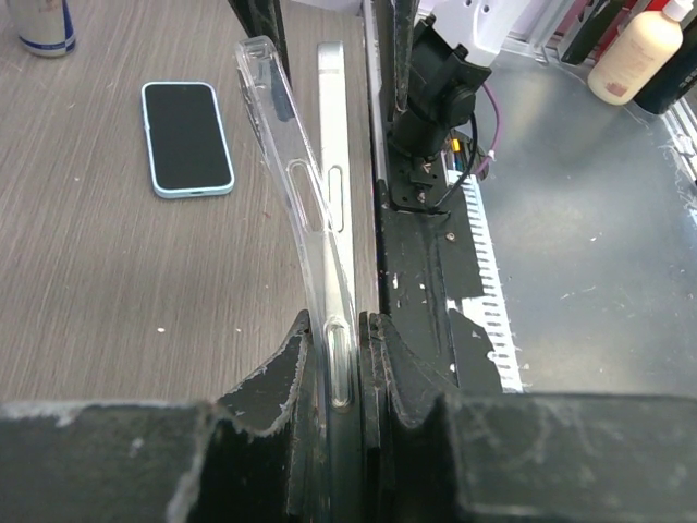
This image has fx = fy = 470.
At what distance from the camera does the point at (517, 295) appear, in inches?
19.5 inches, roughly.
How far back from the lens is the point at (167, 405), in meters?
The depth is 0.034 meters.
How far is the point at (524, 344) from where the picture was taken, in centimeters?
Roughly 46.7 centimeters from the viewpoint.
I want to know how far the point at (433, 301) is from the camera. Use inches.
Estimated at 18.5 inches.
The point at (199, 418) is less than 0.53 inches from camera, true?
No
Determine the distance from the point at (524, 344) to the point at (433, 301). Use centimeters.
10.1 centimeters or so.
